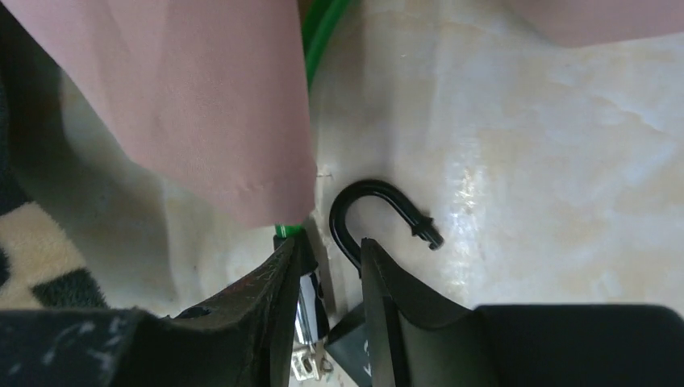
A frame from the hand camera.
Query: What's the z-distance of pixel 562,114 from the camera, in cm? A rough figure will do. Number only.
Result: 16
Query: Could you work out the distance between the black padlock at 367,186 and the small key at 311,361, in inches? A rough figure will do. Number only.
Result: 4
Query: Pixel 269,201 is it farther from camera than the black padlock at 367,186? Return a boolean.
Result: False
